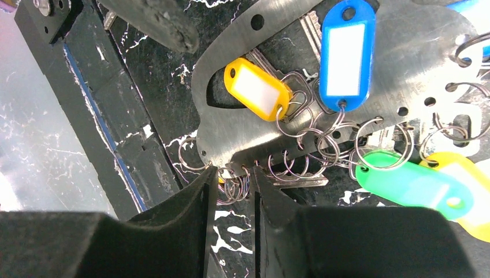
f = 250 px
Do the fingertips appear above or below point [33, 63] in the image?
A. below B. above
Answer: A
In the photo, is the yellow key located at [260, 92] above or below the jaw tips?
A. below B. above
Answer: B
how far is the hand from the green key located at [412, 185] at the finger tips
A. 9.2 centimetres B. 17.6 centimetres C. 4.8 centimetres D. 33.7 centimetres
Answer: A
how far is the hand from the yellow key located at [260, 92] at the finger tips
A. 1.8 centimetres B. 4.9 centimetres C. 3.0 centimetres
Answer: B
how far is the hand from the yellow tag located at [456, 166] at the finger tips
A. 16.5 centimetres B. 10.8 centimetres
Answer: B
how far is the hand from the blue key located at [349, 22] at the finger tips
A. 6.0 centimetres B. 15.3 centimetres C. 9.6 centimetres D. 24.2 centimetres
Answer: C
